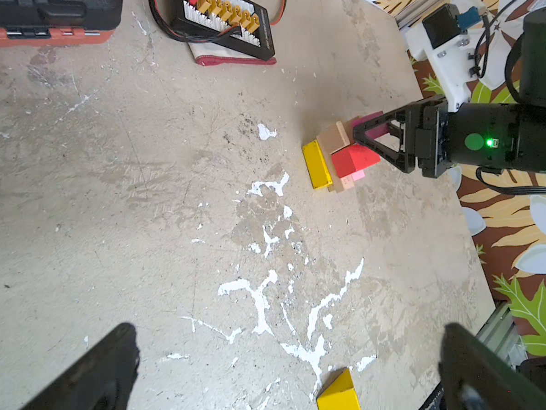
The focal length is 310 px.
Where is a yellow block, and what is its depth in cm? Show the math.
Pixel: (338, 401)
Edge pixels: (317, 404), (356, 393)
Size in the image = sqrt((356 - 317)**2 + (404 - 393)**2) = 41 px
Real size ~ 4.2 cm
Depth = focal length * real size / size in the image = 310 * 4.2 / 41 = 31.8 cm
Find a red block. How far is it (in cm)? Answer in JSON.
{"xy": [353, 158], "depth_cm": 36.9}
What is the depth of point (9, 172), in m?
0.219
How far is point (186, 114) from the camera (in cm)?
32.5
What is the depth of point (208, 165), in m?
0.324
